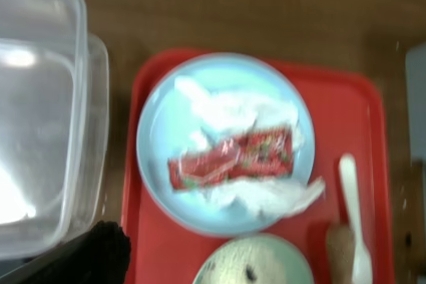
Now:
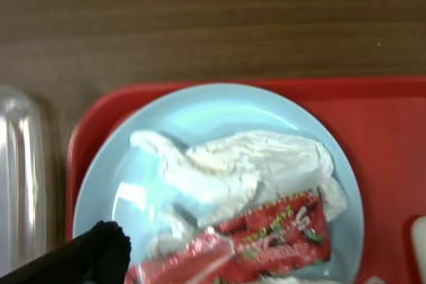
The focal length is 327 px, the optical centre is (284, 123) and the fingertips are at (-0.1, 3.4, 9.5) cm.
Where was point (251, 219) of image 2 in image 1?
[251, 140]
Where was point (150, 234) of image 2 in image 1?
[182, 145]
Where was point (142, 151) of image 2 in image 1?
[182, 90]
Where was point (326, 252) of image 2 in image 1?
[290, 170]
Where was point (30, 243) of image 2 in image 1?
[99, 145]
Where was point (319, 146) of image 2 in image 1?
[291, 103]
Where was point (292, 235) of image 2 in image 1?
[272, 154]
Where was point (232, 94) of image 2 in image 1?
[242, 63]
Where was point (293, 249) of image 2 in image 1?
[272, 163]
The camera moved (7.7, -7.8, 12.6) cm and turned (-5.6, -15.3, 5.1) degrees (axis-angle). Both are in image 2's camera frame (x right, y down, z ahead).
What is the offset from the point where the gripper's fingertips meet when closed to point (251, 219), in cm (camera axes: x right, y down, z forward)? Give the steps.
In image 1: (251, 140)
Lens distortion: small
With the camera's turn undone = (251, 140) rotated by (5.6, 15.3, -5.1) degrees = (339, 107)
Shift in y = 107 - 219 = -112 px
Pixels from centre = 107 - 123 = -16 px
Depth = (focal length * move down - pixels from centre * move ahead) / shift = (327 * (-7.8) - (-16) * 12.6) / (-112) = (-2550.6 - (-201.6)) / (-112) = -2349 / (-112) = 21.0 cm
Right of the camera = (x - centre x) * depth / focal length = (251 - 284) * 21.0 / 327 = -2.1 cm
Down from the camera = (y - centre y) * depth / focal length = (219 - 123) * 21.0 / 327 = 6.2 cm
From the fingertips = (right, down, depth) - fingertips = (-2.1, 6.2, 21.0) - (-0.1, 3.4, 9.5) = (-2.0, 2.8, 11.5) cm
Would the fingertips close on that exact spot? no
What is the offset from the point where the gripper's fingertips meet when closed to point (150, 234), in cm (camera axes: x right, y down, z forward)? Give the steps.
In image 1: (182, 145)
Lens distortion: small
With the camera's turn undone = (182, 145) rotated by (5.6, 15.3, -5.1) degrees = (273, 117)
Shift in x = 273 - 150 = 123 px
Pixels from centre = 273 - 284 = -11 px
Depth = (focal length * move right - pixels from centre * move ahead) / shift = (327 * 7.7 - (-11) * 12.6) / 123 = (2517.9 - (-138.6)) / 123 = 2656.5 / 123 = 21.6 cm
Right of the camera = (x - centre x) * depth / focal length = (150 - 284) * 21.6 / 327 = -8.9 cm
Down from the camera = (y - centre y) * depth / focal length = (234 - 123) * 21.6 / 327 = 7.3 cm
From the fingertips = (right, down, depth) - fingertips = (-8.9, 7.3, 21.6) - (-0.1, 3.4, 9.5) = (-8.8, 3.9, 12.1) cm
Would the fingertips close on that exact spot? no
